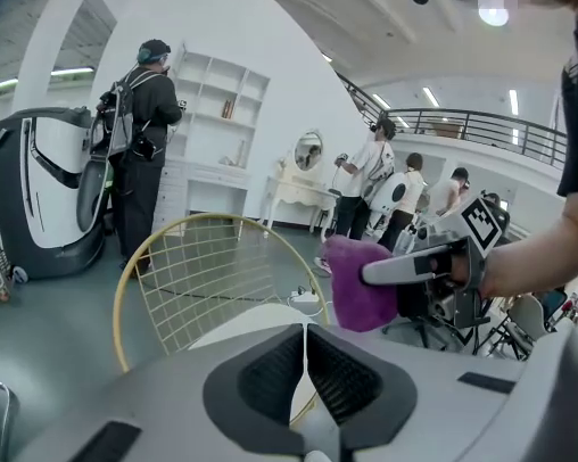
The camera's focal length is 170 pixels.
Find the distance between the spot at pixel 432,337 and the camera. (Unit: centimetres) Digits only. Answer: 100.4
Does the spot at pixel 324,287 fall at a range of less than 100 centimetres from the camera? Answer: no
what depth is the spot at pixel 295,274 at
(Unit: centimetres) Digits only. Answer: 163.1
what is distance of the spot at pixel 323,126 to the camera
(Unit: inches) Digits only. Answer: 92.4
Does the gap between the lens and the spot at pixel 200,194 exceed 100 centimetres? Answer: yes
